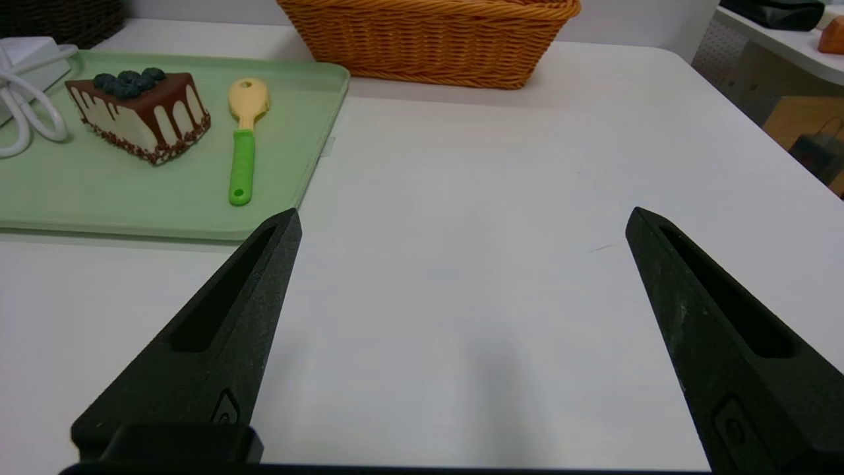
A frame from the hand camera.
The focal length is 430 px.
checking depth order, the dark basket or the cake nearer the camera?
Between the cake and the dark basket, the nearer to the camera turns out to be the cake.
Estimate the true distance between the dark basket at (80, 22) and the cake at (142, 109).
A straight line from the dark basket at (80, 22) to the cake at (142, 109) would be 29.3 cm long.
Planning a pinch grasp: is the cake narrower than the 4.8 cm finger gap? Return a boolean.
False
